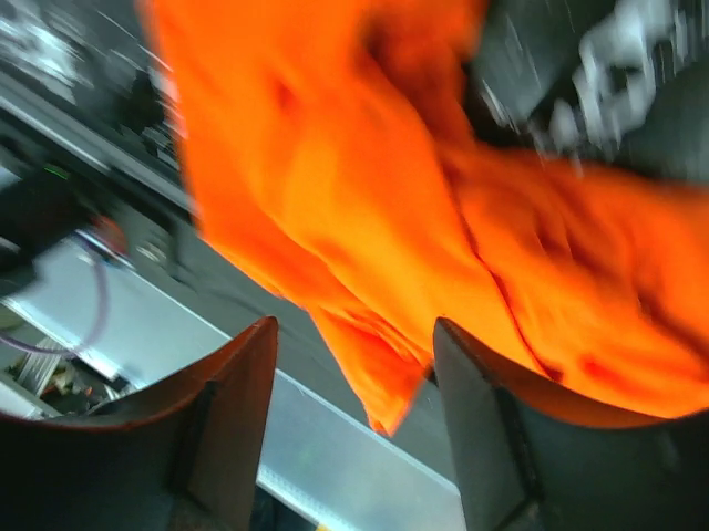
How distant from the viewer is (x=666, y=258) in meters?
0.160

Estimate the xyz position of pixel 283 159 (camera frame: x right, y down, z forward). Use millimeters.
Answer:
(-30, -43, 170)

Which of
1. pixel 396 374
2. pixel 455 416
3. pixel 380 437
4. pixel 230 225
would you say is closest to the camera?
pixel 455 416

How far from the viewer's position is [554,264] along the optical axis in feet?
0.528

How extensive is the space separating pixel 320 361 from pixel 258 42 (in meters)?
0.265

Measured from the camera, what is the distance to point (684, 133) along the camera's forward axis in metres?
0.146

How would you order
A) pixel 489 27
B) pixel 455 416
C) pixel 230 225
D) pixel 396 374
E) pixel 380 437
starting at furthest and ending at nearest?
pixel 380 437 > pixel 396 374 > pixel 230 225 > pixel 489 27 > pixel 455 416

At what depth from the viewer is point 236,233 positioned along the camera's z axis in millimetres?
238

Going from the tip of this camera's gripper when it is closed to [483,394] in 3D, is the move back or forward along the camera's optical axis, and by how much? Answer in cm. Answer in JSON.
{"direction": "back", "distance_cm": 5.7}

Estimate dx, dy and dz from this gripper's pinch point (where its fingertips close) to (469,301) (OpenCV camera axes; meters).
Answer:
(0.050, -0.006, 0.039)

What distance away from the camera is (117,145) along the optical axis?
302mm

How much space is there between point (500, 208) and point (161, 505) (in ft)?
0.455

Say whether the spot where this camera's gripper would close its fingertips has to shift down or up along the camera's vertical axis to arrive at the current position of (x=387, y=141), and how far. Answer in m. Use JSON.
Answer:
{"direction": "up", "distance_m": 0.065}

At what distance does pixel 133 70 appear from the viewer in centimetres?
24.7

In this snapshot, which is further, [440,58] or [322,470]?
[322,470]

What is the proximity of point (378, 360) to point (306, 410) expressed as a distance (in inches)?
6.80

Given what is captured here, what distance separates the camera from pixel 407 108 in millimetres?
150

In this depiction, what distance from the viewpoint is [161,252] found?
36.1cm

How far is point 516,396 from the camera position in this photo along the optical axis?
0.263 ft

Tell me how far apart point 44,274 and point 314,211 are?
521 mm

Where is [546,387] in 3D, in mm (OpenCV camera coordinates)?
(37, 23, 86)

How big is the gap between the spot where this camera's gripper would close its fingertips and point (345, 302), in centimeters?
8.2

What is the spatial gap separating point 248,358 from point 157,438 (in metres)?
0.049

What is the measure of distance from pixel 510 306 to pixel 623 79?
9.4 cm

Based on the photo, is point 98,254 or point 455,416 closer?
point 455,416

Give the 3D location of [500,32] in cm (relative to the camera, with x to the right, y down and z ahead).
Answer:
(5.0, -8.4, 15.2)

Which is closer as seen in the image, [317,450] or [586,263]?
[586,263]
